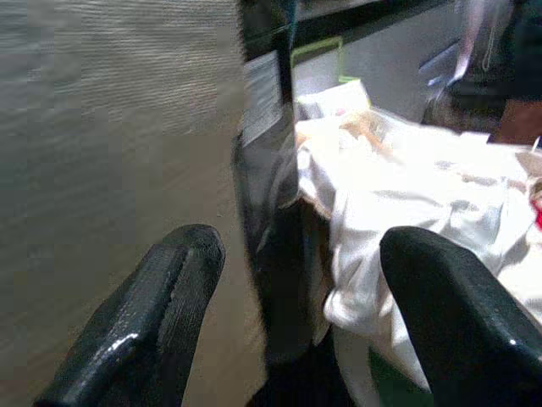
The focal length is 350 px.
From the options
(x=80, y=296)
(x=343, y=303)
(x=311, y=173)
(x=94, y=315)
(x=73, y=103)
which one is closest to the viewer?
(x=94, y=315)

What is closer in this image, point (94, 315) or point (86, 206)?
point (94, 315)

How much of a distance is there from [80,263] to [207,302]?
8.9 centimetres

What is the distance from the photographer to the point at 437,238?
86 millimetres

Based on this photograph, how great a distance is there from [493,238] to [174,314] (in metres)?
0.34

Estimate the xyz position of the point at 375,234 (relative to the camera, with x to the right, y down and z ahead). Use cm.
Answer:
(9.0, 2.8, 31.2)

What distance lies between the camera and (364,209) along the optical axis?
32.9cm

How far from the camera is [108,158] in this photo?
6.00 inches

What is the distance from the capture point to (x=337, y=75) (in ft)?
2.56

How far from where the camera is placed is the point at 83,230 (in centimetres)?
15.1

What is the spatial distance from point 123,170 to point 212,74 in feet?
0.24

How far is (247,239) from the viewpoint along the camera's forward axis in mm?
277

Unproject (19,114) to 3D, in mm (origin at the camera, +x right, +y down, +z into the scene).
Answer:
(-93, -32, 122)

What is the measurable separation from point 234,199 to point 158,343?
0.598 feet

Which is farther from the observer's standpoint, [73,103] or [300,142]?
[300,142]

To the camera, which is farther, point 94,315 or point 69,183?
point 69,183

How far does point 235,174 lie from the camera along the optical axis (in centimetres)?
23.5

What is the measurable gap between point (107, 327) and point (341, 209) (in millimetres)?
300

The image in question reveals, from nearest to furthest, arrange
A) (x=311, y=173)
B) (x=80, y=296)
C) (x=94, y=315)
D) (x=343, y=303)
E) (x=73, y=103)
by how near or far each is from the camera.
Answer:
(x=94, y=315) → (x=73, y=103) → (x=80, y=296) → (x=343, y=303) → (x=311, y=173)

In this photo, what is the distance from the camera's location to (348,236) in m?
0.33

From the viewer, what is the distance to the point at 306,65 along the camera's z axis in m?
0.68

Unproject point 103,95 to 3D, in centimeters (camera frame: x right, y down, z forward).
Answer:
(-7.4, -4.6, 14.4)

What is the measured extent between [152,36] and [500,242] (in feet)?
1.12
